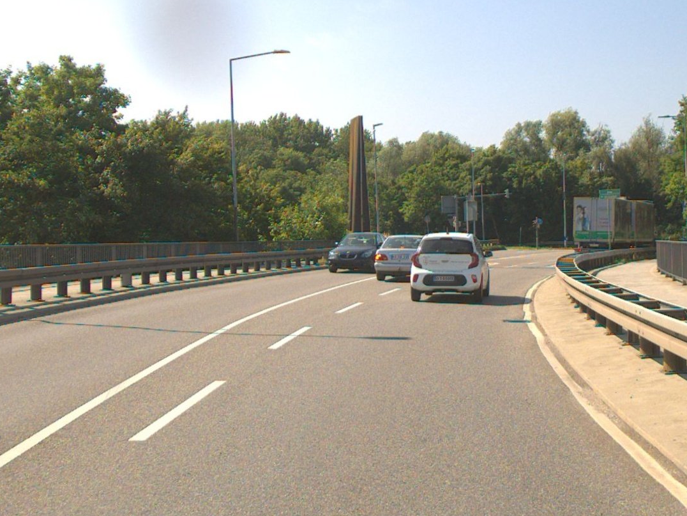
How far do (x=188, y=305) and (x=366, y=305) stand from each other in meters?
3.76

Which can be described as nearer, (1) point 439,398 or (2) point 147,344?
(1) point 439,398

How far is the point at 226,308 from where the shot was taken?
2084 centimetres

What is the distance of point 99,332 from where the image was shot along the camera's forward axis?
52.2ft

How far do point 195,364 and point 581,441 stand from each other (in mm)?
5728

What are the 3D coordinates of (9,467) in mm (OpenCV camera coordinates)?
(-2229, 1331, 6992)

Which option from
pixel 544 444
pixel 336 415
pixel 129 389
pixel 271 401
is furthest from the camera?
pixel 129 389

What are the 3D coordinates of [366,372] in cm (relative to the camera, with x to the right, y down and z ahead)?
(26, 121, 1150)

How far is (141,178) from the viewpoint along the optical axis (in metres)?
43.8

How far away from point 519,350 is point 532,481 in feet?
23.6

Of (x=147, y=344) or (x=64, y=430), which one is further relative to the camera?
(x=147, y=344)

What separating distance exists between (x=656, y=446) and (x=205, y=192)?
37.8 m

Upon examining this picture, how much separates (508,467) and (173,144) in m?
41.9

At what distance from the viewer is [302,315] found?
19.2 m

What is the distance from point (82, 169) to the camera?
139ft

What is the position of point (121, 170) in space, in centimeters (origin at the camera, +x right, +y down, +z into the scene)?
(-900, -339, 4200)

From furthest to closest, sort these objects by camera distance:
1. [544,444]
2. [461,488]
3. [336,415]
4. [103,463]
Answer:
1. [336,415]
2. [544,444]
3. [103,463]
4. [461,488]

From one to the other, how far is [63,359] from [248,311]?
7581 millimetres

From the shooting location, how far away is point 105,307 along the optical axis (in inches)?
831

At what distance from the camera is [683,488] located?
6140mm

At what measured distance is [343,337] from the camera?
1540 centimetres

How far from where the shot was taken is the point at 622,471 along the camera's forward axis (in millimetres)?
6753

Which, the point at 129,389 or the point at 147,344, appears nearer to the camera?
the point at 129,389
